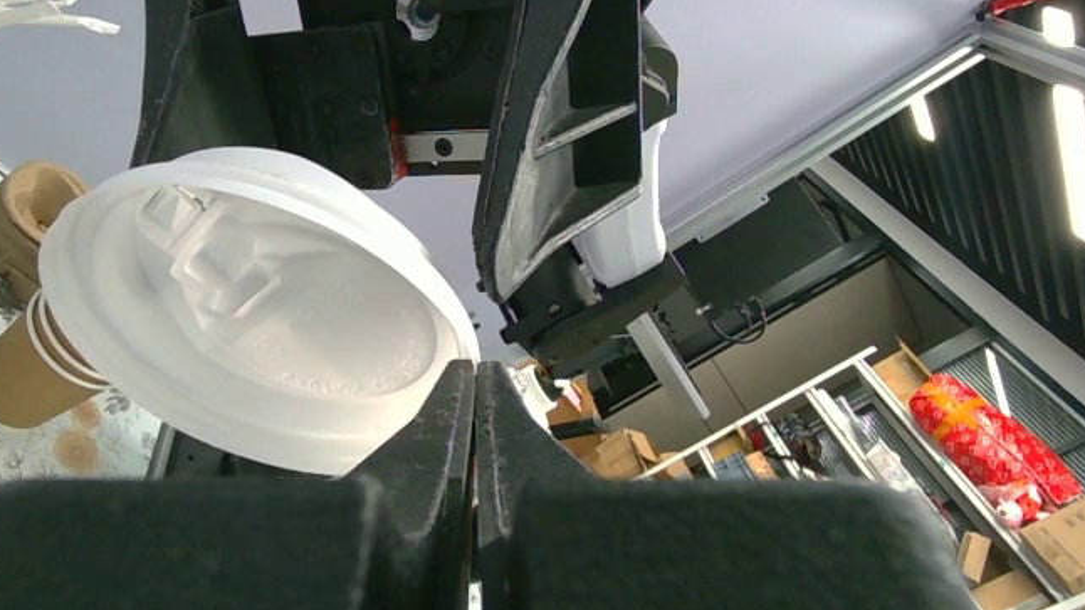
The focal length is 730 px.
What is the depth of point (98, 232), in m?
0.149
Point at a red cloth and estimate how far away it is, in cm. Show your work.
Pixel: (1001, 457)
Edge pixels: (968, 478), (1017, 420)
Size in the image = √((1017 − 968)² + (478 − 420)²) = 76 px
Physical size ≈ 39.4 cm
Distance from the camera = focal length × physical size / size in the image = 730 × 39.4 / 76 = 378.4 cm
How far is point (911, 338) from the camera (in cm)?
444.6
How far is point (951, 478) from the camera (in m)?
3.672
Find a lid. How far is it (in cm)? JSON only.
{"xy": [251, 298], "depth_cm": 16.8}
